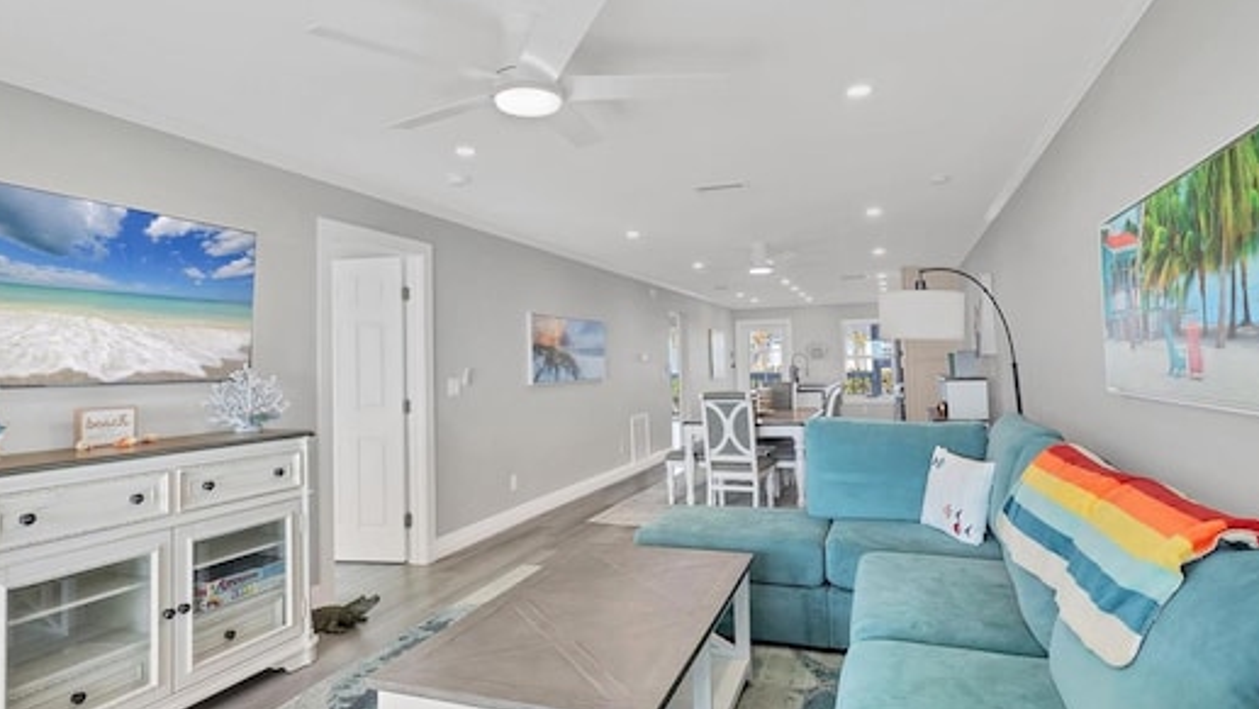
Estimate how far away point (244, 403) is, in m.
2.916
